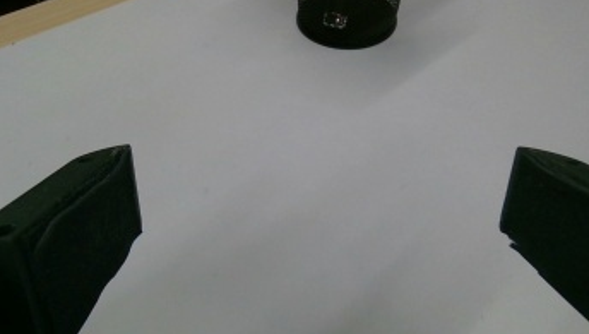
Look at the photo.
Q1. Looking at this photo, would you say the spot at pixel (533, 41) is nearer to the camera than the spot at pixel (283, 312)?
A1. No

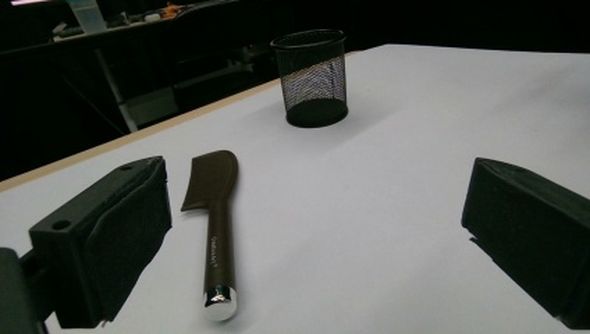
Q2. Looking at this photo, would you say the spot at pixel (281, 146) is nearer to the camera than the spot at pixel (269, 183)?
A2. No

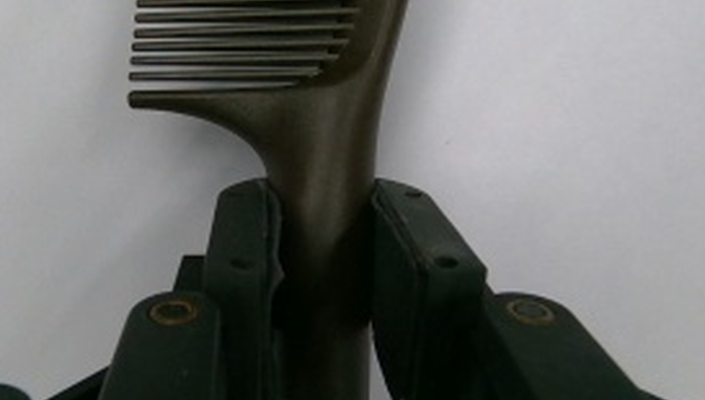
Q3. Looking at this photo, would you say the spot at pixel (52, 63) is nearer to the camera than the spot at pixel (231, 290)?
A3. No

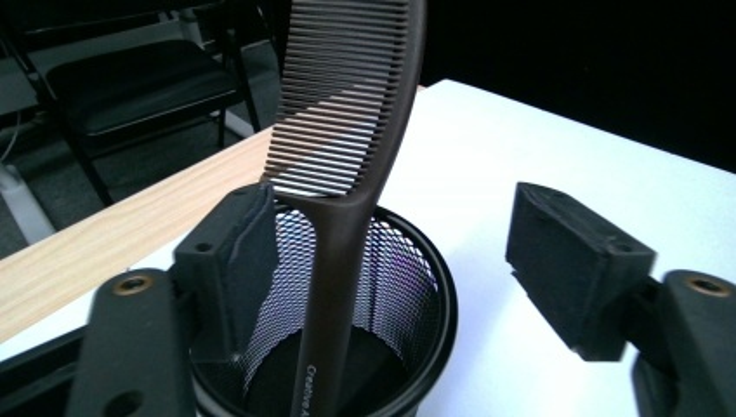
Q4. Looking at this photo, would you say the spot at pixel (434, 131) is nearer to the camera than the spot at pixel (370, 172)?
A4. No

